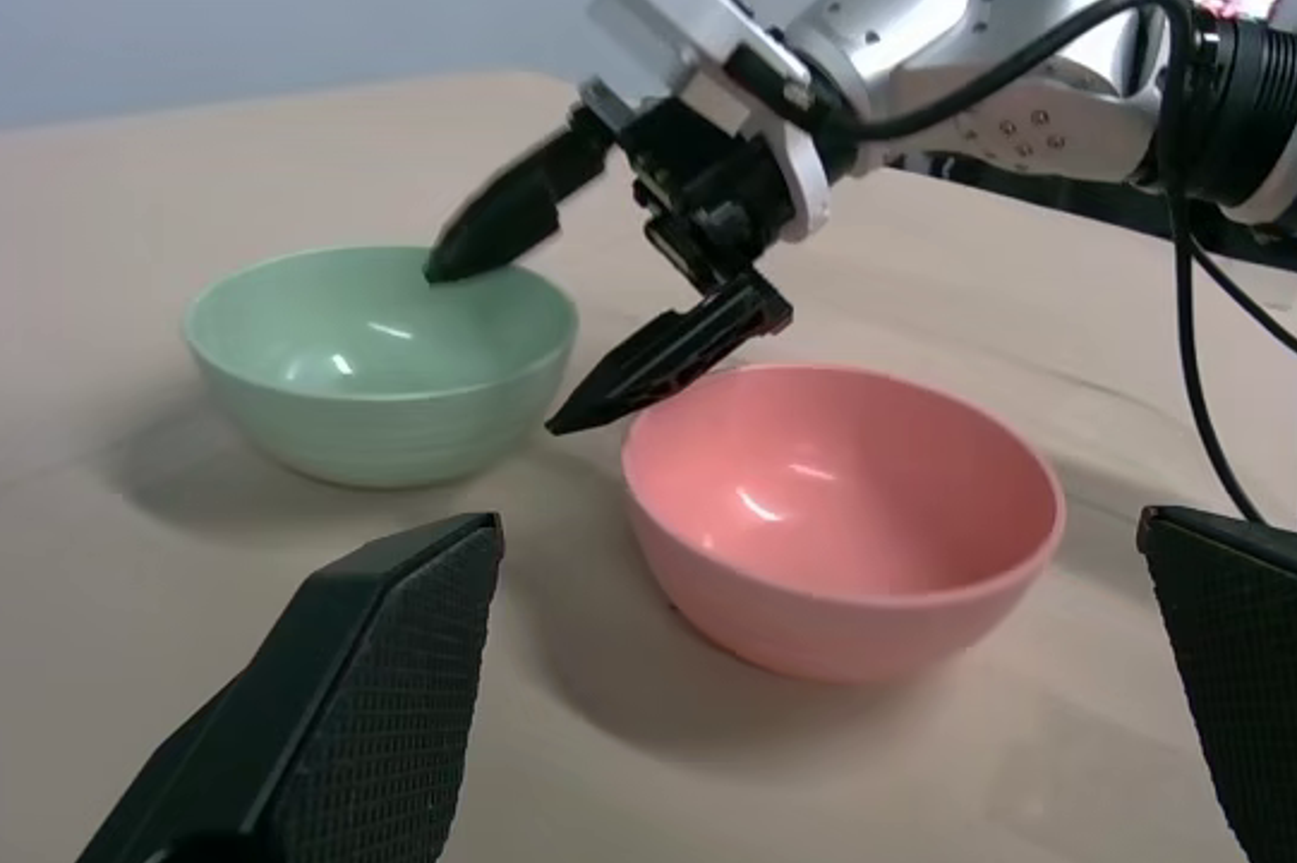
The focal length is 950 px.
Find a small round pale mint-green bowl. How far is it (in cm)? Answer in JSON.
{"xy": [370, 377], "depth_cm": 37.5}
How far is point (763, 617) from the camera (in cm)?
25.0
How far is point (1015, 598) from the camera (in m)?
0.259
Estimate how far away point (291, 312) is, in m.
0.358
